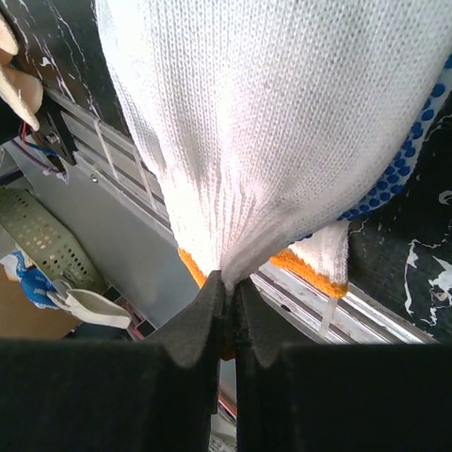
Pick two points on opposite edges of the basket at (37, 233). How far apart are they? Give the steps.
True size ≈ 8.1 cm
Opposite edges: (29, 257), (63, 226)
Size in the image = √((63 − 29)² + (257 − 226)²) = 46 px
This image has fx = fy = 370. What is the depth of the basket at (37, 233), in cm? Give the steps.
Distance from the camera = focal length × true size / size in the image = 370 × 8.1 / 46 = 65.2 cm
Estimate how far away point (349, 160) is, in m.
0.097
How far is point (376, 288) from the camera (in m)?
0.161
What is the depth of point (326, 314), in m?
0.207
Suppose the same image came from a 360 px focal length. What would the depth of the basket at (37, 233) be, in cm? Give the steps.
Distance from the camera = focal length × true size / size in the image = 360 × 8.1 / 46 = 63.4 cm
